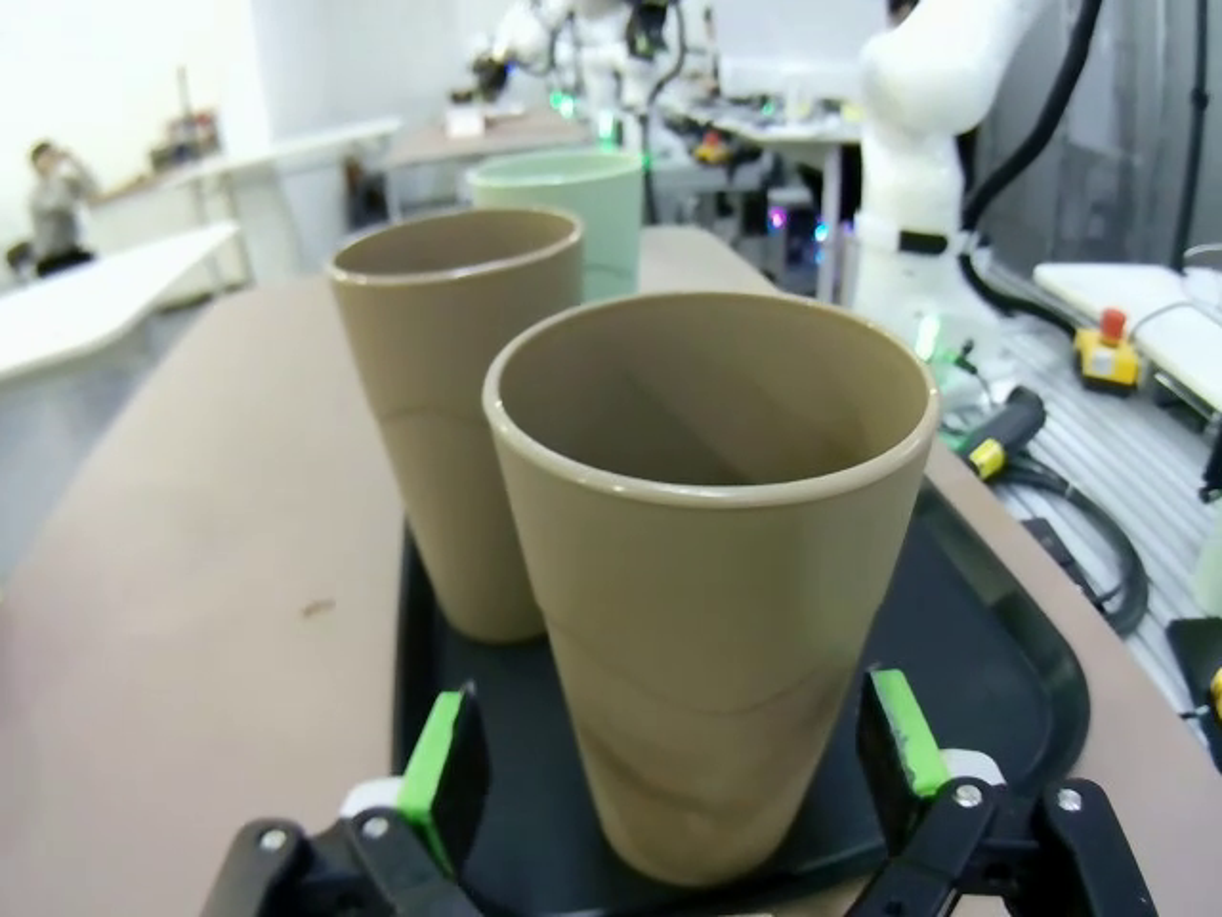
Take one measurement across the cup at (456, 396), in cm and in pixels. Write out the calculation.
True size ≈ 16.8 cm
Opposite edges: (456, 213), (456, 627)
Size in the image = 627 - 213 = 414 px
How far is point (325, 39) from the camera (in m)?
3.587
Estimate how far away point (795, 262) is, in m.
2.920
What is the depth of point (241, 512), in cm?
37.0
